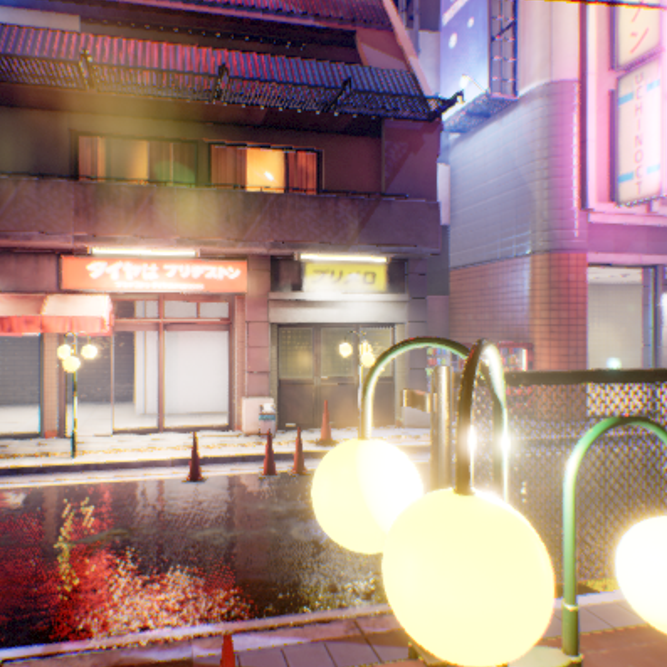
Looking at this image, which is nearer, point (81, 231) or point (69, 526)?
point (69, 526)

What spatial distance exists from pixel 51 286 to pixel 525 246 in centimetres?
1234

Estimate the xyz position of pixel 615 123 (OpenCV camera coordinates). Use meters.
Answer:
(7.31, -5.53, 14.87)

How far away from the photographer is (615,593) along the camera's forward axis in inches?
211

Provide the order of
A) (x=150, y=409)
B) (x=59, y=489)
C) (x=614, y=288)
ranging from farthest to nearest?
(x=614, y=288) → (x=150, y=409) → (x=59, y=489)

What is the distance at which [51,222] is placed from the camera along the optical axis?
10.1 m

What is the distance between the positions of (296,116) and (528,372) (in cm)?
1078

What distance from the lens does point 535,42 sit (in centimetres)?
1521

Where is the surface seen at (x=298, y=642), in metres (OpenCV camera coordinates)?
(-0.30, 2.44, 4.27)

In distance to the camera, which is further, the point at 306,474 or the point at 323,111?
the point at 323,111

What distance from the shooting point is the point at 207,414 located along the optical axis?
15.2m

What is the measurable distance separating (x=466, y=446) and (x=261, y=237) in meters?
10.8

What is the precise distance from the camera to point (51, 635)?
14.8 feet

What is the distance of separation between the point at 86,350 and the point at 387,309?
22.9 ft

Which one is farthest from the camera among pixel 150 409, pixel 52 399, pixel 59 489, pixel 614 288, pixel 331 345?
pixel 614 288

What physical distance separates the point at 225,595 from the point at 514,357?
11834 millimetres

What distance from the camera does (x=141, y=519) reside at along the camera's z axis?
7350 millimetres

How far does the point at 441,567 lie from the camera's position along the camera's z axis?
33.9 inches

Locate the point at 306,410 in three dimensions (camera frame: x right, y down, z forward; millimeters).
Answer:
(-702, 1847, 12933)

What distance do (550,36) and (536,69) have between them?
856mm

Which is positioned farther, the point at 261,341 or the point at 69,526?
the point at 261,341

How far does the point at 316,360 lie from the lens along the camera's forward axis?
13.0m

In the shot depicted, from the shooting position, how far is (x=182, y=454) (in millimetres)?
10337
